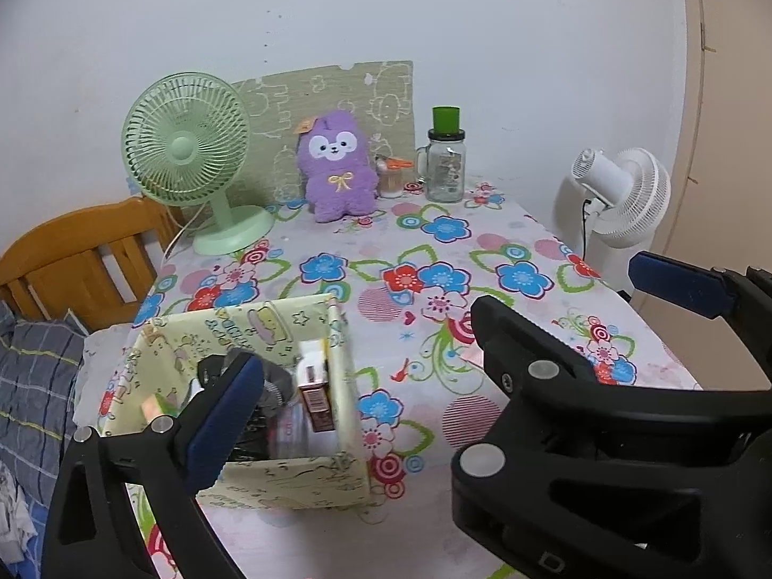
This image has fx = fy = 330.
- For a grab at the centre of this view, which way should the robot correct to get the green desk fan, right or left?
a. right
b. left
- b.
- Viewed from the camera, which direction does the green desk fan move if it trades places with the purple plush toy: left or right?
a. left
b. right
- b.
